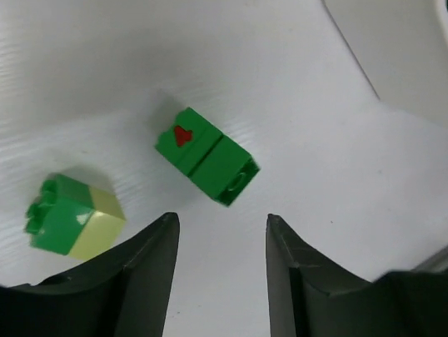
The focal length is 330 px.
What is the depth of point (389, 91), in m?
0.252
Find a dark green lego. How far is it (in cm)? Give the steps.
Position in the image: (58, 215)
Endpoints: (40, 247), (77, 181)
Size in the image = √((77 − 40)² + (247 − 181)²) = 76 px
Physical size ≈ 4.1 cm
Distance = focal length × physical size / size in the image = 330 × 4.1 / 76 = 17.8 cm
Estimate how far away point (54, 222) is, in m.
0.167
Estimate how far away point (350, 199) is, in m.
0.326
